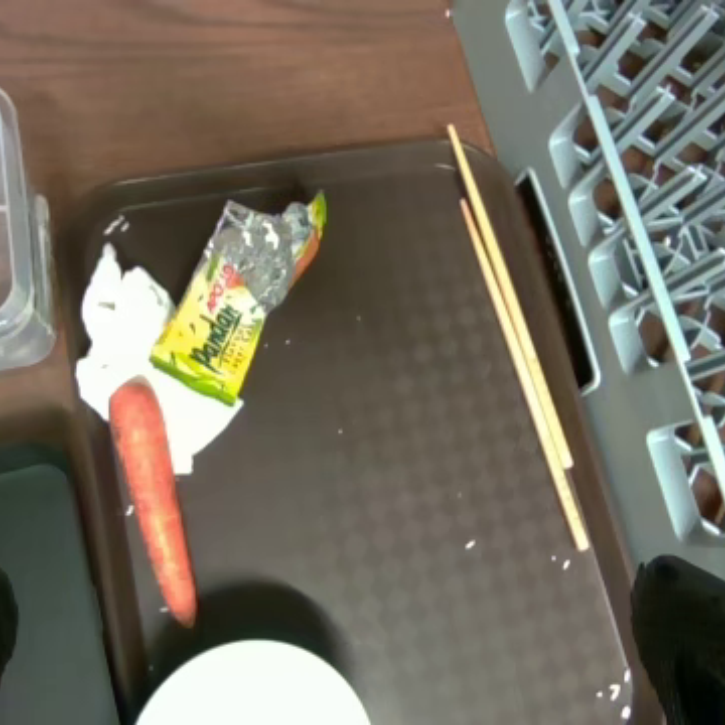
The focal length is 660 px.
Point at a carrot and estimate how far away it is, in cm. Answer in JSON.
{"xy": [139, 429], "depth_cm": 35.5}
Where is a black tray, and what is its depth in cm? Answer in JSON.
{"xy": [371, 466], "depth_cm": 39.6}
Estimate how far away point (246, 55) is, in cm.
45.9
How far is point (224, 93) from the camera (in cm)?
44.8
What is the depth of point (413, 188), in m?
0.445
